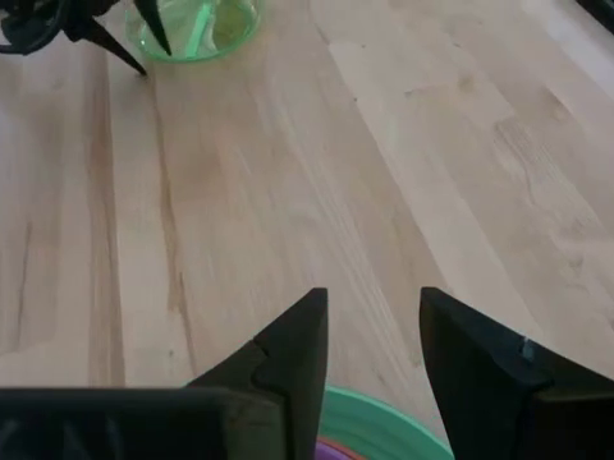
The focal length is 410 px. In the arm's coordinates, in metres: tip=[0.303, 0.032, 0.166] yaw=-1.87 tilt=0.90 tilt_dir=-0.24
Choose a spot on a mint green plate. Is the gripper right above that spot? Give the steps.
Mint green plate: pixel (365, 426)
Where the gripper would land: (369, 395)
Error right in the image ≈ -0.003 m
Error up in the image ≈ -0.015 m
Image right, in the arm's axes = (cos(yaw), sin(yaw)) = (cos(-1.87), sin(-1.87)) = (-0.295, -0.956)
Image up, in the arm's axes = (-sin(yaw), cos(yaw)) = (0.956, -0.295)
Move = error right × image right + error up × image up = -0.003 × (-0.295, -0.956) + (-0.015) × (0.956, -0.295) = (-0.013, 0.007) m
Goal = tip + move = (0.303, 0.032) + (-0.013, 0.007) = (0.290, 0.039) m
Distance to move = √((-0.013)² + 0.007²) = 0.015 m
Lined up (within 0.02 m)? 0.015 < 0.02, so yes
